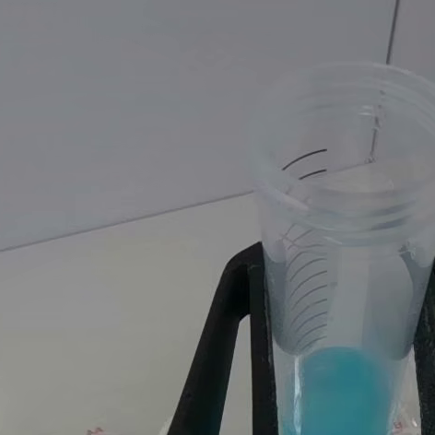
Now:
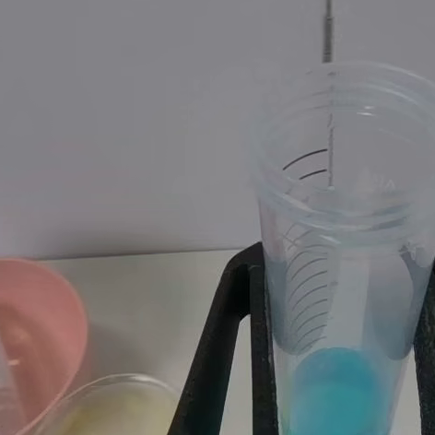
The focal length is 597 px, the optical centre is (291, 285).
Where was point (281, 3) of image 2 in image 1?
out of view
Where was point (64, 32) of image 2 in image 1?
out of view
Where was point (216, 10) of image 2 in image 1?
out of view
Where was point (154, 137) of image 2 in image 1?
out of view
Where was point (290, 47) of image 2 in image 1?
out of view
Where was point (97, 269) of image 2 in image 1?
out of view
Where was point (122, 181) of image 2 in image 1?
out of view
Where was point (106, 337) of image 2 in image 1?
out of view
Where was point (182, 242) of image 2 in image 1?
out of view
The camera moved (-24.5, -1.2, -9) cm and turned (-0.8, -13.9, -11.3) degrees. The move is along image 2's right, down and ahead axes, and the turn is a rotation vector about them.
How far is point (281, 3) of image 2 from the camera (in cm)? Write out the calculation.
In image 1: out of view, so can't triangulate
Depth ≈ 33.7 cm
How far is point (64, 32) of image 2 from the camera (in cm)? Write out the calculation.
In image 1: out of view, so can't triangulate
Depth ≈ 34.3 cm
